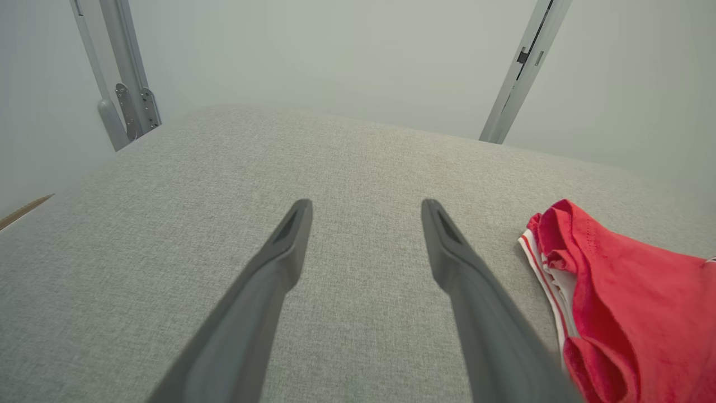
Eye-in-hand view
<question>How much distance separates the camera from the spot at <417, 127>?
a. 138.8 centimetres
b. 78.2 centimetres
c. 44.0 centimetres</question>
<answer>b</answer>
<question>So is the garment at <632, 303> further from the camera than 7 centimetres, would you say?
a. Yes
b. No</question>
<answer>a</answer>
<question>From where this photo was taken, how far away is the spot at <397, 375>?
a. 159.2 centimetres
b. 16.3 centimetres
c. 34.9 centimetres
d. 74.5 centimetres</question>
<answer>b</answer>
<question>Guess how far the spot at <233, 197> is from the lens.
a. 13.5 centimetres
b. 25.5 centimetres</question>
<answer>b</answer>
